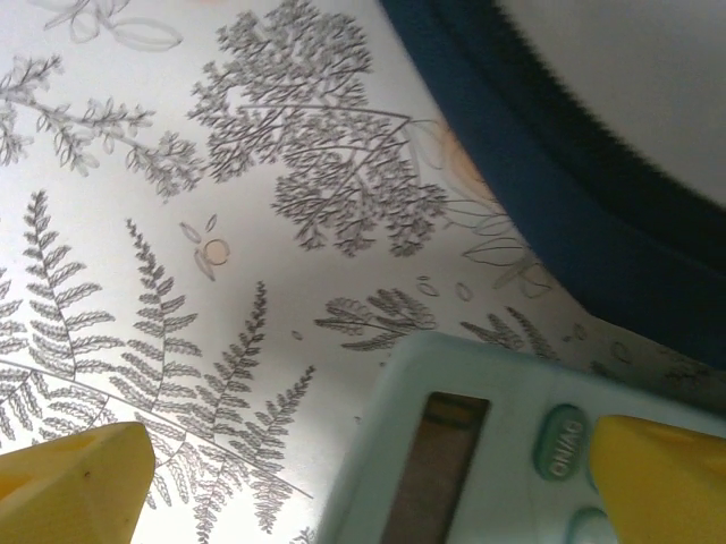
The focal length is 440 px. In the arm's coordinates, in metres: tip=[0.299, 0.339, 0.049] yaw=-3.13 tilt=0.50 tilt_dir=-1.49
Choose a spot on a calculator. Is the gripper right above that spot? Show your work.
Calculator: pixel (475, 452)
Going straight down, the gripper lands at: (372, 440)
Gap right in the picture: about 0.022 m
Gap up in the picture: about -0.003 m
Picture right, in the arm's axes = (cos(yaw), sin(yaw)) = (cos(-3.13), sin(-3.13)) = (-1.000, -0.012)
Picture up, in the arm's axes = (-sin(yaw), cos(yaw)) = (0.012, -1.000)
Move = gap right * picture right + gap up * picture up = 0.022 * (-1.000, -0.012) + (-0.003) * (0.012, -1.000) = (-0.022, 0.003) m
New position = tip + move = (0.299, 0.339) + (-0.022, 0.003) = (0.277, 0.342) m
Distance to move = sqrt((-0.022)^2 + 0.003^2) = 0.022 m
Lined up (within 0.02 m)? 0.022 >= 0.02, so no
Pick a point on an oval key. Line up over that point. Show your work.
Oval key: pixel (564, 442)
Going straight down, the gripper lands at: (372, 440)
Gap right in the picture: about 0.043 m
Gap up in the picture: about -0.003 m
Picture right, in the arm's axes = (cos(yaw), sin(yaw)) = (cos(-3.13), sin(-3.13)) = (-1.000, -0.012)
Picture up, in the arm's axes = (-sin(yaw), cos(yaw)) = (0.012, -1.000)
Move = gap right * picture right + gap up * picture up = 0.043 * (-1.000, -0.012) + (-0.003) * (0.012, -1.000) = (-0.043, 0.002) m
New position = tip + move = (0.299, 0.339) + (-0.043, 0.002) = (0.256, 0.341) m
Distance to move = sqrt((-0.043)^2 + 0.002^2) = 0.043 m
Lined up before the move (within 0.02 m)? 0.043 >= 0.02, so no
